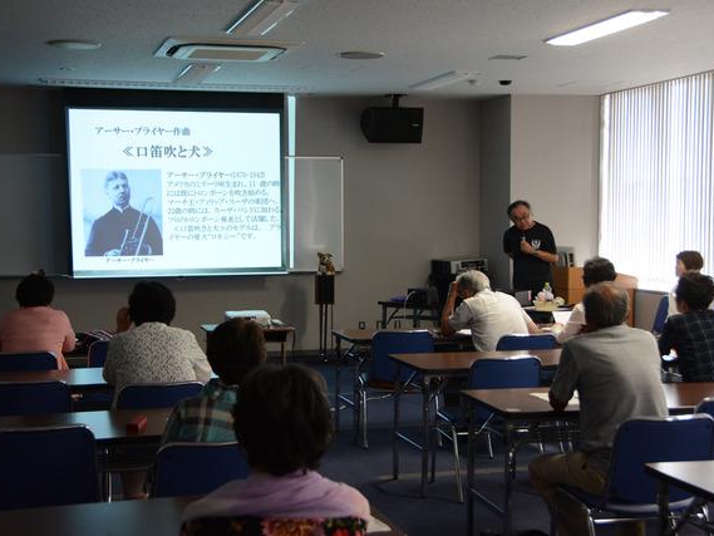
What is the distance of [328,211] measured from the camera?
10.6m

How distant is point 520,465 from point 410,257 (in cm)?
518

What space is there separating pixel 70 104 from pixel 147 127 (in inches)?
31.0

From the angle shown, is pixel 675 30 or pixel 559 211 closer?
pixel 675 30

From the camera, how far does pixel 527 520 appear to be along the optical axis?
4.94m

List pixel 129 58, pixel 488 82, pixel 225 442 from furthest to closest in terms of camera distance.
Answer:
1. pixel 488 82
2. pixel 129 58
3. pixel 225 442

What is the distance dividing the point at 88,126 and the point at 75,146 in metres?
0.24

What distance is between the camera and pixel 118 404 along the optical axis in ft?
13.3

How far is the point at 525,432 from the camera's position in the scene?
192 inches

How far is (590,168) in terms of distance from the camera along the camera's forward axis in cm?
1072

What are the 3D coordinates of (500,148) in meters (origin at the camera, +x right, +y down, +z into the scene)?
(1.63, -1.36, 10.69)

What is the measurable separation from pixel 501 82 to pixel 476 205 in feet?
6.96

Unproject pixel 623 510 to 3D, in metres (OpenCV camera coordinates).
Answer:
(1.01, 0.92, 3.56)

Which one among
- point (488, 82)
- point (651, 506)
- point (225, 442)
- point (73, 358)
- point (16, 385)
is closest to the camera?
point (225, 442)

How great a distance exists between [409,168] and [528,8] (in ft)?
16.3

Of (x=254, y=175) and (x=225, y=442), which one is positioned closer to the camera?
(x=225, y=442)

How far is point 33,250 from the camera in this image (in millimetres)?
9724

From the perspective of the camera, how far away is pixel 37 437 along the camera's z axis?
3103 millimetres

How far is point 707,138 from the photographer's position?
895 centimetres

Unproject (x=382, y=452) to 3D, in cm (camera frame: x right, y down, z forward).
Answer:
(17, 127, 644)

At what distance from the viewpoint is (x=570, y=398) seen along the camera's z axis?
12.8ft

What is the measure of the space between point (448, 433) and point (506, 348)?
1.00 m

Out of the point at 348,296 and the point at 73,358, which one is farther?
the point at 348,296
